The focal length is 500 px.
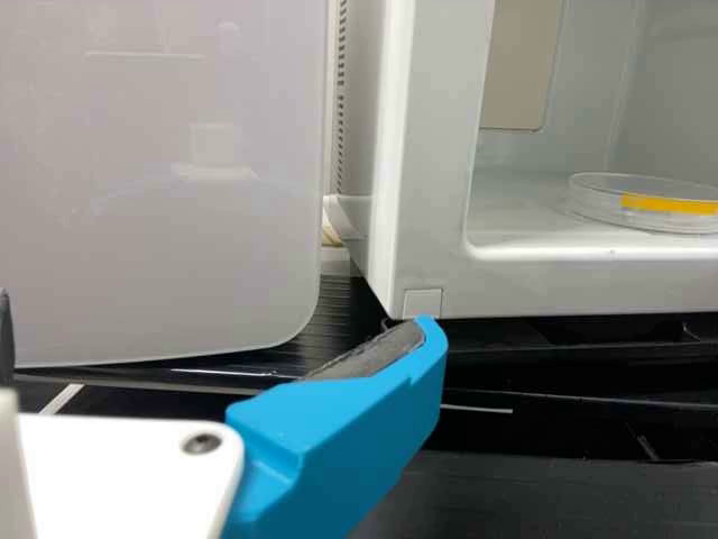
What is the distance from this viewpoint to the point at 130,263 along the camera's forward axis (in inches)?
9.95

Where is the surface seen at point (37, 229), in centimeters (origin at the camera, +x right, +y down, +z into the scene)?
(-15.4, -1.9, 24.4)

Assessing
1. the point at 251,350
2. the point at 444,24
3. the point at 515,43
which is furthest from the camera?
the point at 515,43

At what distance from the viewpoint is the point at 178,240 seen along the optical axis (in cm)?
25.0

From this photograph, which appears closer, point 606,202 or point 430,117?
point 430,117

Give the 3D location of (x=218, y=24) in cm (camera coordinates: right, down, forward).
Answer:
(-6.0, -10.4, 21.6)

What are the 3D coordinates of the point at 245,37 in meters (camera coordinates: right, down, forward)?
(-0.049, -0.099, 0.218)

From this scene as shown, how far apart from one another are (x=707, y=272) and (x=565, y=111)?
27.6 centimetres

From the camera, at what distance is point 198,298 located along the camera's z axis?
0.865 ft

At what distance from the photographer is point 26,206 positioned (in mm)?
239

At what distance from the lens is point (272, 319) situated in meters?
0.274

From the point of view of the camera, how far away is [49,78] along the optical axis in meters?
0.220

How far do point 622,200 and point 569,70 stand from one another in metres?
0.232

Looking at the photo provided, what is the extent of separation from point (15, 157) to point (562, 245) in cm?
26.4

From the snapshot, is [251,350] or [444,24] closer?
[444,24]

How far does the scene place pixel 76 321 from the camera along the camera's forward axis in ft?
0.860

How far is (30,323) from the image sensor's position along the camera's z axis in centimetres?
26.1

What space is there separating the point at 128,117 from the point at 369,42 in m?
0.117

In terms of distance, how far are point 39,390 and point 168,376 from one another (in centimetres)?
7.0

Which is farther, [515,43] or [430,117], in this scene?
[515,43]

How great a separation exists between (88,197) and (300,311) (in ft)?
0.383

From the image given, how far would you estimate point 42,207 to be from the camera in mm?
240

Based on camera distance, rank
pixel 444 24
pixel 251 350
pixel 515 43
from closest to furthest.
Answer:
pixel 444 24
pixel 251 350
pixel 515 43
